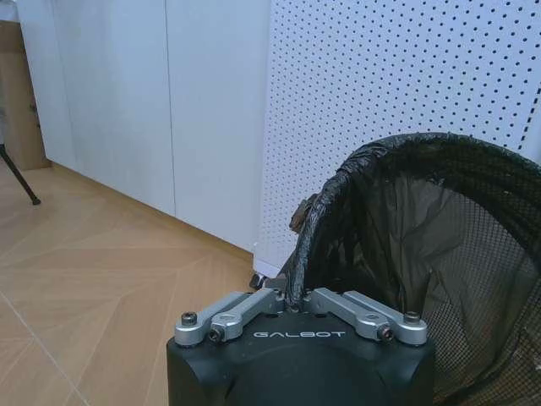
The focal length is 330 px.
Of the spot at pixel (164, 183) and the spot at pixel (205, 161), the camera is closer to the spot at pixel (205, 161).
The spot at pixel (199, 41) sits 917mm from the camera.
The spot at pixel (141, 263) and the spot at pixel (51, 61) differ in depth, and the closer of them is the spot at pixel (141, 263).
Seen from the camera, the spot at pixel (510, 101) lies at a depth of 507mm.
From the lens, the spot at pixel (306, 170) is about 764mm away.
